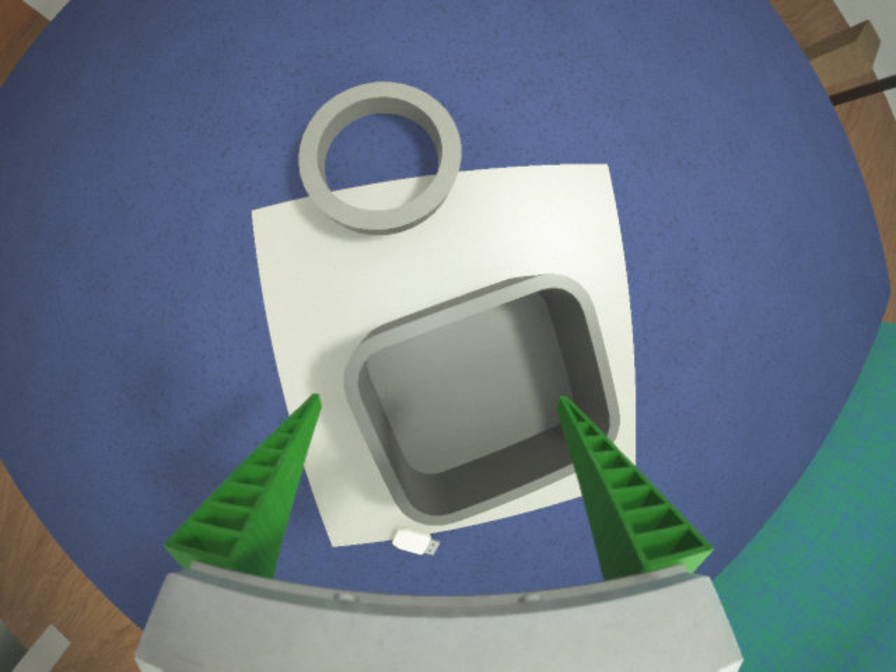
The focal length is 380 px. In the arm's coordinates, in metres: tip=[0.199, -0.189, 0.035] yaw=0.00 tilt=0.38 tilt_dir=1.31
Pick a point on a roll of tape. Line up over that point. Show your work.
Roll of tape: pixel (371, 105)
Where the gripper would land: (422, 353)
Offset right in the image ~ -0.036 m
Offset up in the image ~ 0.163 m
Image right, in the arm's axes = (cos(yaw), sin(yaw)) = (cos(0.00), sin(0.00)) = (1.000, 0.000)
Image up, in the arm's axes = (-sin(yaw), cos(yaw)) = (0.000, 1.000)
Move = offset right * image right + offset up * image up = -0.036 * (1.000, 0.000) + 0.163 * (0.000, 1.000) = (-0.036, 0.163) m
Goal = tip + move = (0.199, -0.189) + (-0.036, 0.163) = (0.163, -0.026) m
Distance to move = sqrt((-0.036)**2 + 0.163**2) = 0.167 m
Lined up before the move (within 0.02 m)? 0.167 >= 0.02, so no
